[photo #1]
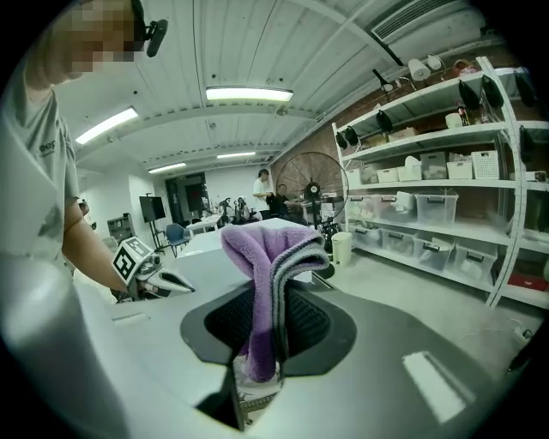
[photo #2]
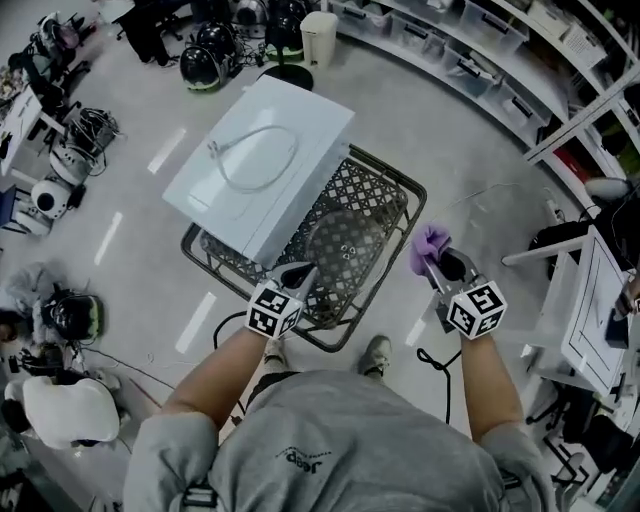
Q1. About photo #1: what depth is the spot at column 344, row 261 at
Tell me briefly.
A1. Around 1.54 m.

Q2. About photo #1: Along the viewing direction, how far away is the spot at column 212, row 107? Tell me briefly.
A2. Maybe 1.76 m.

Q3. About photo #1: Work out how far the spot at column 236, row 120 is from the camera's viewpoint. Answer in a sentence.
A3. The spot at column 236, row 120 sits about 2.38 m away.

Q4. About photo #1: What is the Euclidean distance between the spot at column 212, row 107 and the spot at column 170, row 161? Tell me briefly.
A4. Roughly 2.48 m in a straight line.

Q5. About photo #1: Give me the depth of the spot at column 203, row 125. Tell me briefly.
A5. 2.26 m or so.

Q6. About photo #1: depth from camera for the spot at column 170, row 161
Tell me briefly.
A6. Roughly 3.14 m from the viewpoint.

